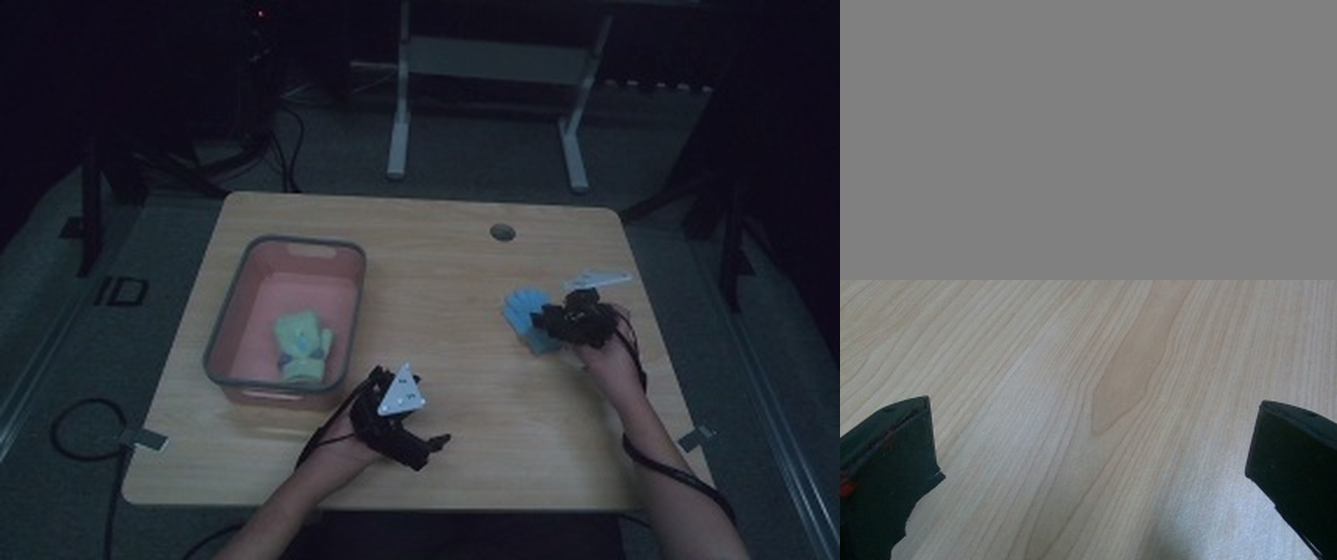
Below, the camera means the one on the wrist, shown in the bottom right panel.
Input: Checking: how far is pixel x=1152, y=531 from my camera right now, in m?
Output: It's about 0.127 metres away.
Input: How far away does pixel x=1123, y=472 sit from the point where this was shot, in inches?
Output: Depth: 5.5 inches.
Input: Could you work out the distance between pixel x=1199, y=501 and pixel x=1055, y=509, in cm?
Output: About 5.4 centimetres.
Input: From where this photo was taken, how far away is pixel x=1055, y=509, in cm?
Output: About 13.0 centimetres from the camera.
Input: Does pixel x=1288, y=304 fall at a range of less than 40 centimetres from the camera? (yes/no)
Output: yes
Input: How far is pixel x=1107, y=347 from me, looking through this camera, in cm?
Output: Its depth is about 17.8 centimetres.
